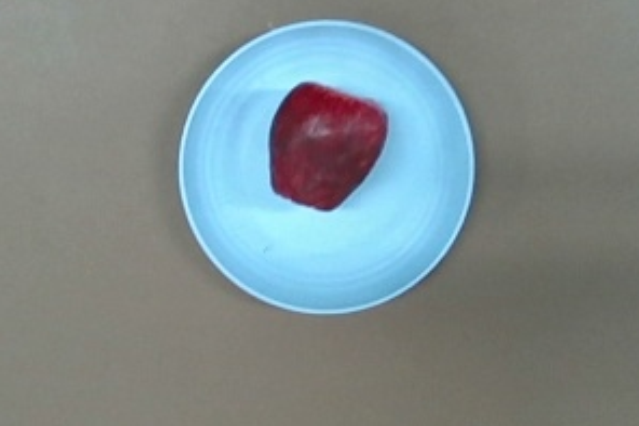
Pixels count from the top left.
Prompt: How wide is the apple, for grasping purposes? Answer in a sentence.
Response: The true width of the apple is 2.7 inches.

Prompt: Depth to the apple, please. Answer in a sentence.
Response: The depth of the apple is 20.4 inches.

